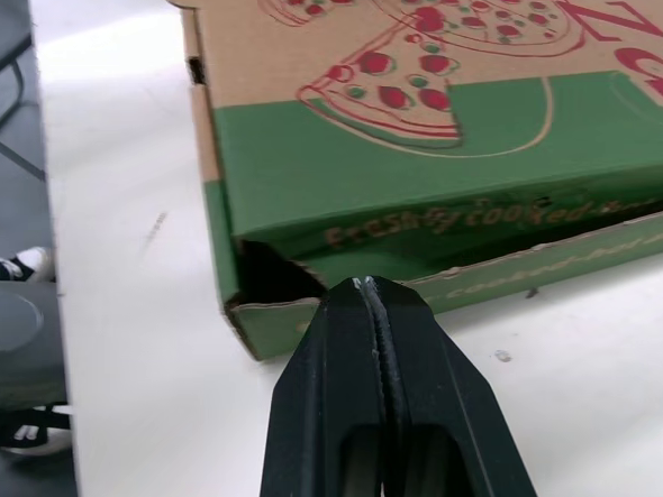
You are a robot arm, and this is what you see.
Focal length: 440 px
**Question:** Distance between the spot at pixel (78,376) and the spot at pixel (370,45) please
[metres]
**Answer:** 0.158 metres

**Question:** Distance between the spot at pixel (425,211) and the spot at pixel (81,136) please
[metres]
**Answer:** 0.207 metres

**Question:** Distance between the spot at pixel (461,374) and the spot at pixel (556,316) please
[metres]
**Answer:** 0.113 metres

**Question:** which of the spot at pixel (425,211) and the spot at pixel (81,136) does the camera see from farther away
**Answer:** the spot at pixel (81,136)

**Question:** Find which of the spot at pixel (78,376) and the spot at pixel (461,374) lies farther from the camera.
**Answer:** the spot at pixel (78,376)

